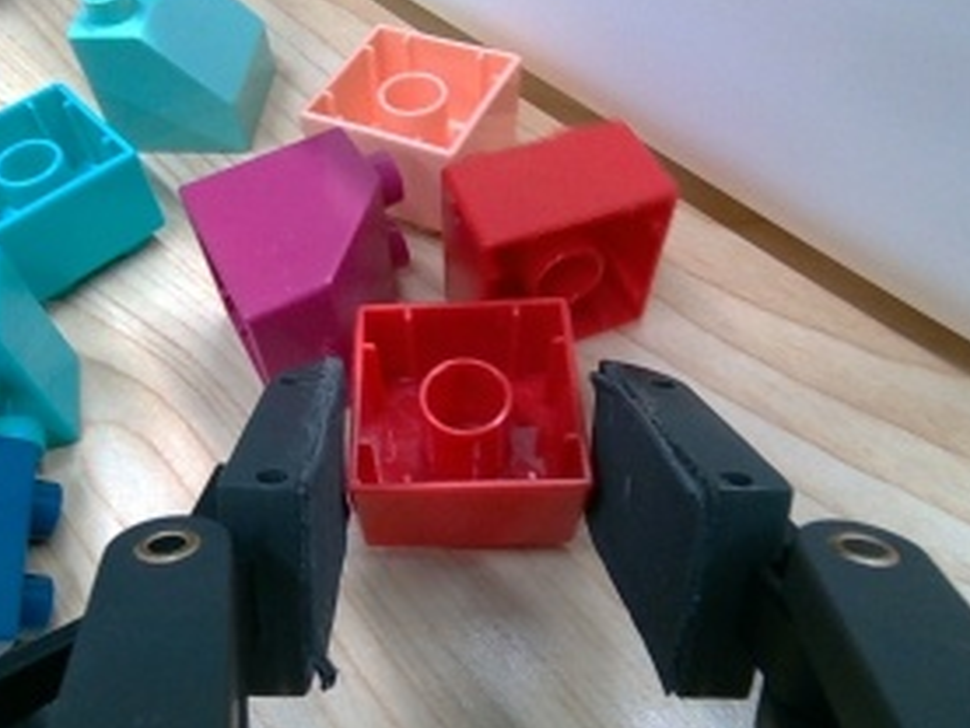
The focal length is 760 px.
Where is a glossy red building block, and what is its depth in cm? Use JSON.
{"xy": [562, 201], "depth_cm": 11.4}
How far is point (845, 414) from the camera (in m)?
0.12
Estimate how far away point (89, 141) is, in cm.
15.2
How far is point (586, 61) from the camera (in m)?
0.15
